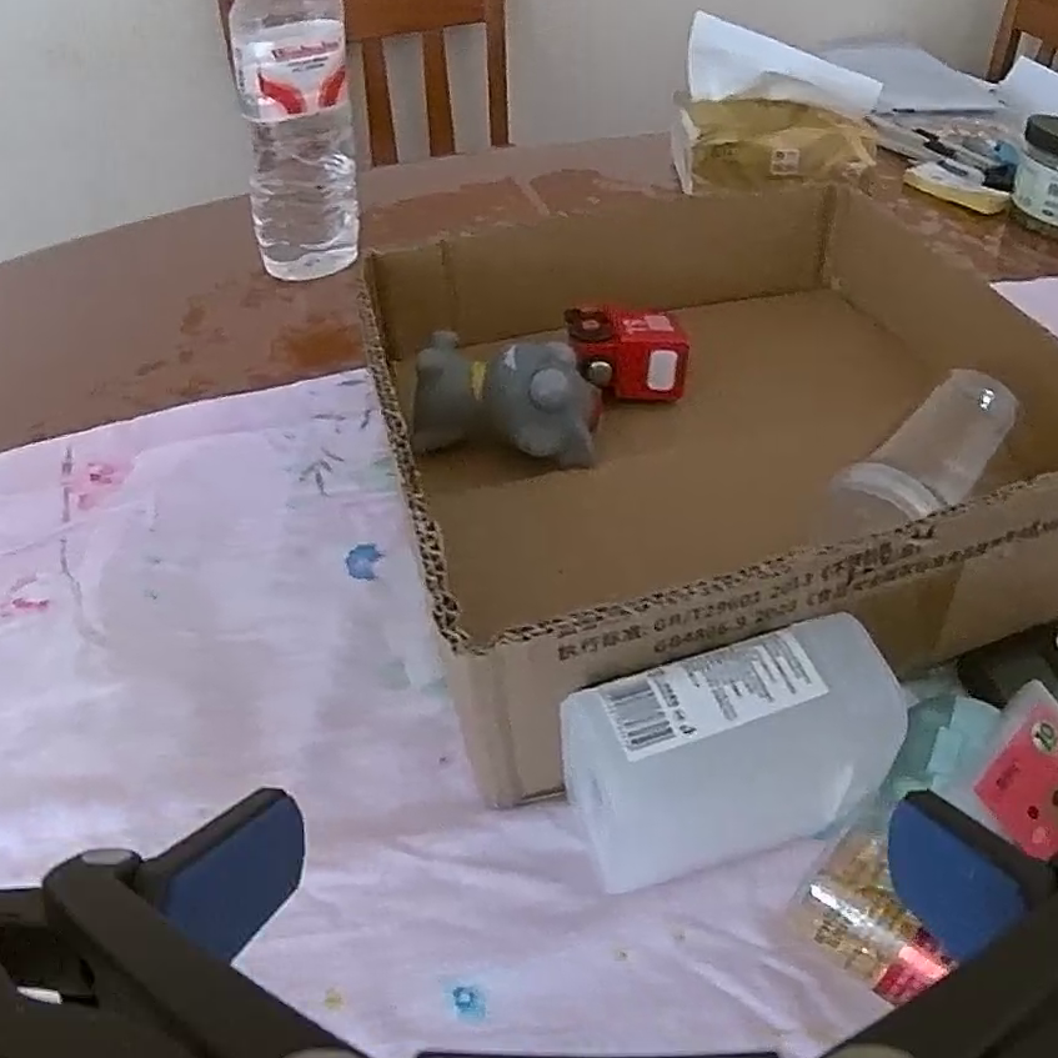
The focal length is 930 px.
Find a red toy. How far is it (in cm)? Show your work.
Pixel: (631, 351)
Endpoints: (576, 352), (687, 352)
Apparent span = 687 - 576 = 111 px
True span ≈ 4.6 cm
Distance = focal length × true span / apparent span = 930 × 4.6 / 111 = 38.5 cm
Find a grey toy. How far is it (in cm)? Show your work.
Pixel: (527, 396)
Endpoints: (415, 390), (599, 407)
Apparent span = √((599 - 415)² + (407 - 390)²) = 185 px
True span ≈ 7.2 cm
Distance = focal length × true span / apparent span = 930 × 7.2 / 185 = 36.2 cm
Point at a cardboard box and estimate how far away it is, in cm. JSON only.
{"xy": [818, 317], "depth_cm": 45.8}
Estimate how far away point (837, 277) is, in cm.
46.9
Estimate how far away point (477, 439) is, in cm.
37.1
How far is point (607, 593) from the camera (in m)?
0.319
